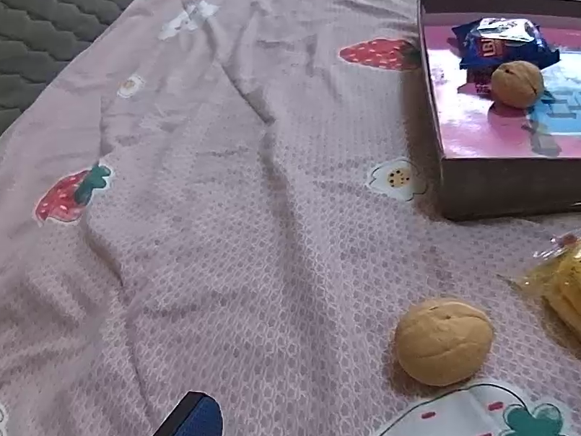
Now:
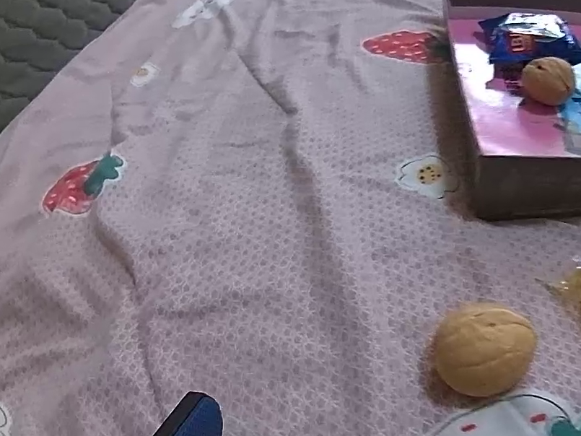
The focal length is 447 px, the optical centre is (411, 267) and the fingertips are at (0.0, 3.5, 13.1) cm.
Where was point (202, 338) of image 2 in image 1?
[184, 335]
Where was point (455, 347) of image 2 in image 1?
[412, 339]
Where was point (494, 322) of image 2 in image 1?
[450, 315]
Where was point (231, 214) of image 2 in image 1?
[211, 220]
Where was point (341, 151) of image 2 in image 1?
[315, 158]
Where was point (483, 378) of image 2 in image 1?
[439, 368]
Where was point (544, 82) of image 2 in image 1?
[512, 86]
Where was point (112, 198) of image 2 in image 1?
[101, 206]
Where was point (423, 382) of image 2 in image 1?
[387, 373]
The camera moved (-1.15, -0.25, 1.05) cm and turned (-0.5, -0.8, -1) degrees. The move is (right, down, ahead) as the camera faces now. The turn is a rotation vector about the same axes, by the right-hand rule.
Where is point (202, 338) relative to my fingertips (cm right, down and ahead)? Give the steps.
Same point in image 1: (184, 335)
Lens distortion: too large to triangulate
Depth by eye ~ 15.6 cm
Right of the camera ~ -8.0 cm
Down from the camera ~ 2.7 cm
From the fingertips = (right, down, depth) - fingertips = (-8.0, 2.7, 15.6) - (0.0, 3.5, 13.1) = (-8.0, -0.8, 2.5) cm
Between the fingers? no
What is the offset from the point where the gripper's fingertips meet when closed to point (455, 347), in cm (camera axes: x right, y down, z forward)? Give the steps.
Same point in image 1: (412, 339)
Lens distortion: small
Without the rotation = (412, 339) rotated by (0.5, 0.8, 1) degrees = (417, 335)
Disparity in x = 417 - 455 = -38 px
Pixels from centre = 417 - 411 = 6 px
Depth = (focal length * move right - pixels from centre * move ahead) / disparity = (447 * (-1.15) - 6 * 1.05) / (-38) = (-514.05 - 6.3) / (-38) = -520.35 / (-38) = 13.7 cm
Right of the camera = (x - centre x) * depth / focal length = (455 - 411) * 13.7 / 447 = 1.3 cm
Down from the camera = (y - centre y) * depth / focal length = (347 - 267) * 13.7 / 447 = 2.5 cm
From the fingertips = (right, down, depth) - fingertips = (1.3, 2.5, 13.7) - (0.0, 3.5, 13.1) = (1.3, -1.0, 0.6) cm
Between the fingers? maybe
